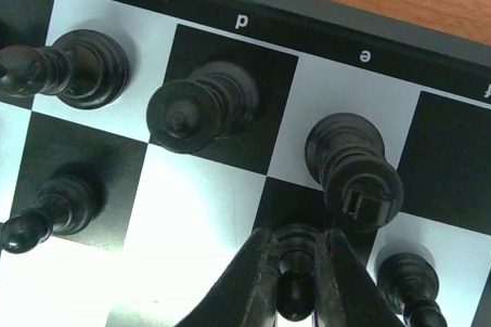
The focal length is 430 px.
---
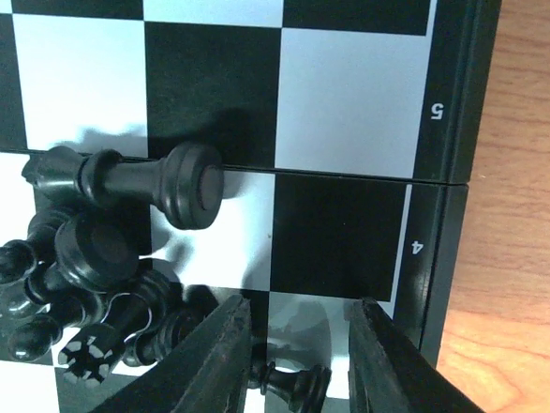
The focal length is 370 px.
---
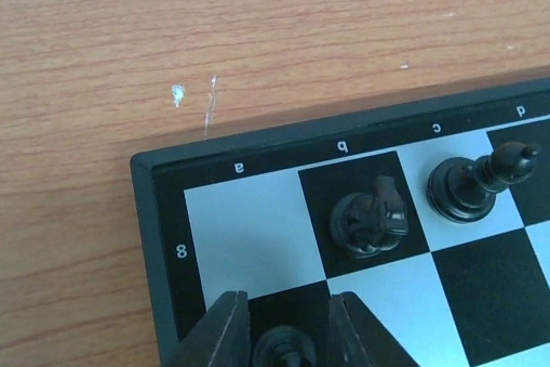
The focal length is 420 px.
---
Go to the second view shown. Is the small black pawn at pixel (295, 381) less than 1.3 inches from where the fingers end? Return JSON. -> {"result": true}
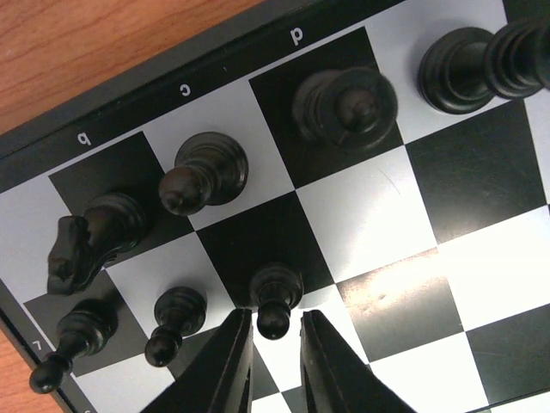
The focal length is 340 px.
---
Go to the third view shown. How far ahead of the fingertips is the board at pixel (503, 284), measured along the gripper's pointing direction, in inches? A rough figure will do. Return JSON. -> {"result_in": 1}
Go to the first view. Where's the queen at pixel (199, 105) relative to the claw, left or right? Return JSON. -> {"result": "left"}
